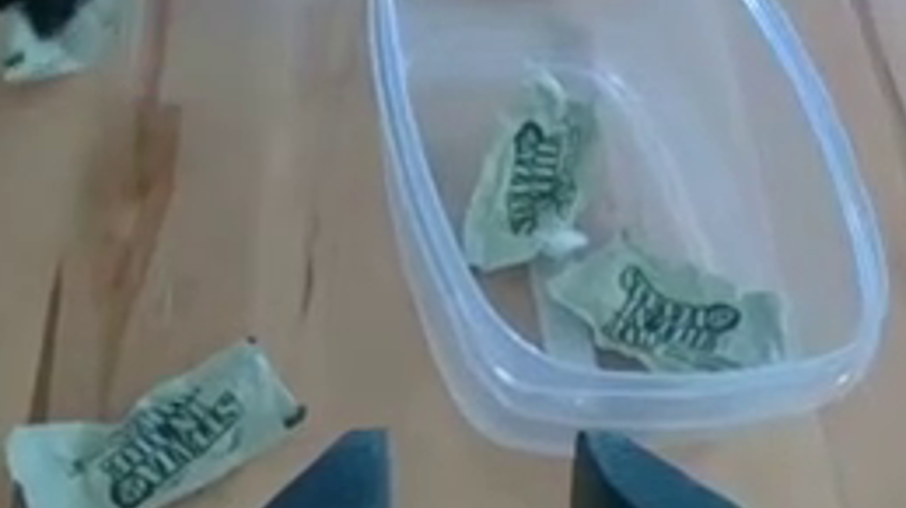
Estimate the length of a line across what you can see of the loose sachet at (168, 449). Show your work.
Actual span ≈ 5.6 cm
Edge pixels: (21, 507), (295, 400)
Span in the image = √((295 - 21)² + (507 - 400)²) = 294 px
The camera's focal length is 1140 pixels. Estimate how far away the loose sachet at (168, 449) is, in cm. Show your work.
Depth = focal length · actual span / span in the image = 1140 · 5.6 / 294 = 21.7 cm
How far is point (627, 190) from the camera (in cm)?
28.9
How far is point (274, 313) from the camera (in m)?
0.255
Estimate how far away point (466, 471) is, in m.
0.241
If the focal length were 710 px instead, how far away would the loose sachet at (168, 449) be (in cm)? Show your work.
Depth = focal length · actual span / span in the image = 710 · 5.6 / 294 = 13.5 cm
